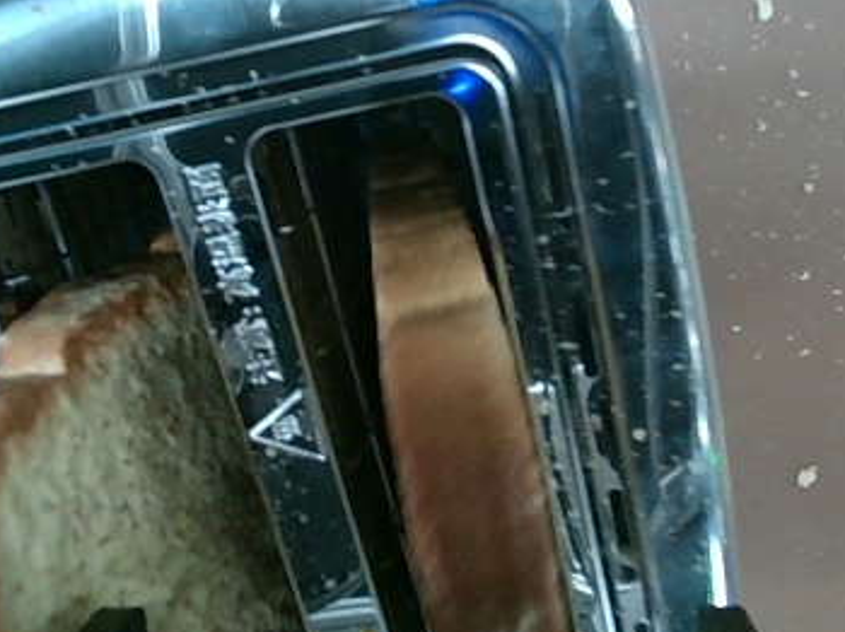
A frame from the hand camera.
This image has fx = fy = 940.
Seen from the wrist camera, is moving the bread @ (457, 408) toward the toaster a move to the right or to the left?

Left

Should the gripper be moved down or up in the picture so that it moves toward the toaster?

Up

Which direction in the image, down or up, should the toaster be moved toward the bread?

Down

